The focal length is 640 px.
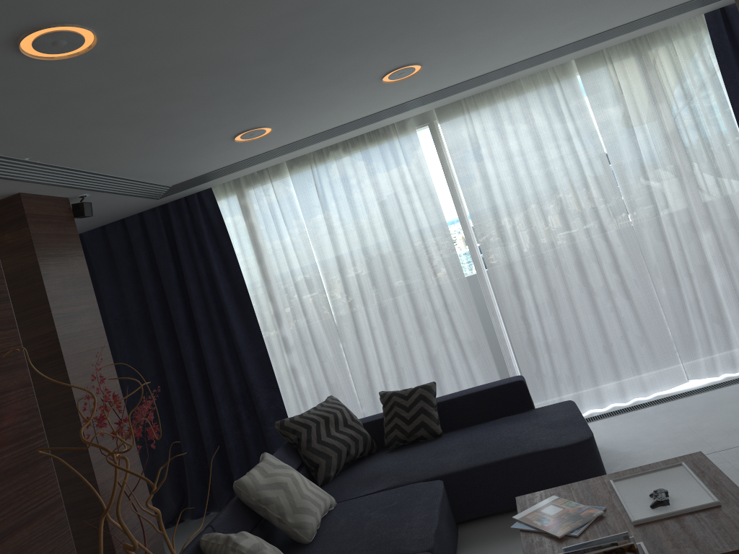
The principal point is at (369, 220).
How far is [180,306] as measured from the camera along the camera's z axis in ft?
17.3

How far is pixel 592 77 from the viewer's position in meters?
4.82

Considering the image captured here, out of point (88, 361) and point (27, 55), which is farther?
point (88, 361)

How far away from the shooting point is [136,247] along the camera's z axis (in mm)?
5364

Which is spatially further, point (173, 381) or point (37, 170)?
point (173, 381)

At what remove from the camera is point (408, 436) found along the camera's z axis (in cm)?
417

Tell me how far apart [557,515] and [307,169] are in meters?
3.43

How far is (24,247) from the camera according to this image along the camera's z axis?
3758 mm

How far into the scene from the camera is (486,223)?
4.95 m

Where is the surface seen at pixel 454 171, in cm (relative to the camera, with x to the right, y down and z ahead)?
(69, -40, 520)

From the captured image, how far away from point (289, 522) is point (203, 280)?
259 cm

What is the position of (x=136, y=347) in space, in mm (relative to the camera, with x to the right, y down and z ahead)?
(-1973, 1075, 5386)

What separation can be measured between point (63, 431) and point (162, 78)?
7.24ft

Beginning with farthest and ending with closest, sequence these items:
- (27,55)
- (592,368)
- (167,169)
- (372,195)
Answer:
(372,195) → (592,368) → (167,169) → (27,55)

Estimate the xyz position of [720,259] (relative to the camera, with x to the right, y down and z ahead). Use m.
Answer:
(2.55, 0.28, 4.63)

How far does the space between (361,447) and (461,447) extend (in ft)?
2.46

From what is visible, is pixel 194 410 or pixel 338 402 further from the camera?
pixel 194 410

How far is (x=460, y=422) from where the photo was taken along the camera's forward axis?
4320 mm

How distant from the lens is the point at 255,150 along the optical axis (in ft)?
14.9

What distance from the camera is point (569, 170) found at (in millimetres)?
4833

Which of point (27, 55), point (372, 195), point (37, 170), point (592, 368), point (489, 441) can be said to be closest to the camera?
point (27, 55)

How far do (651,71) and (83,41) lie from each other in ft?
13.3

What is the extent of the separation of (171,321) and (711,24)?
15.8 ft
